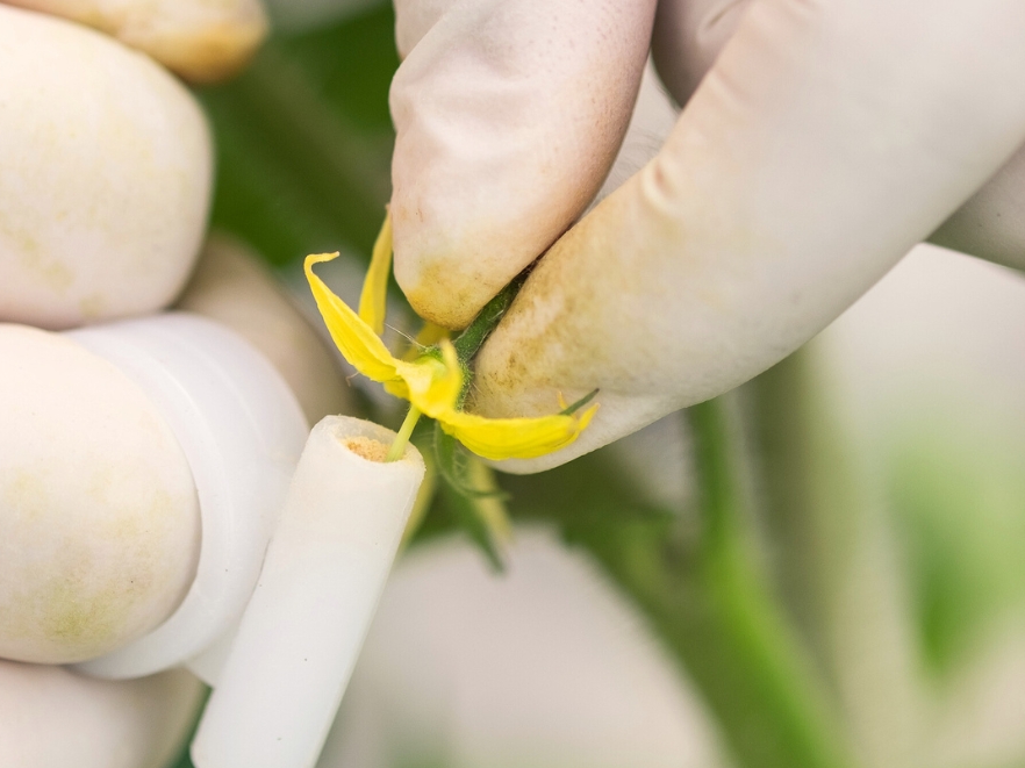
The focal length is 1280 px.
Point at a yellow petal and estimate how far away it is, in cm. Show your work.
Pixel: (515, 433)
Opposite edges: (424, 410), (587, 425)
Apparent size = sqrt((587 - 424)^2 + (425 - 410)^2) = 164 px
Physical size ≈ 1.1 cm
Distance from the camera = focal length * physical size / apparent size = 1280 * 1.1 / 164 = 8.6 cm
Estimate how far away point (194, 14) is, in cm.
10.1
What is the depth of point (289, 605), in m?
0.087
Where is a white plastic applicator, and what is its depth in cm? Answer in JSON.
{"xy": [255, 598], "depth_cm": 8.8}
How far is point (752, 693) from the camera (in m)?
0.130
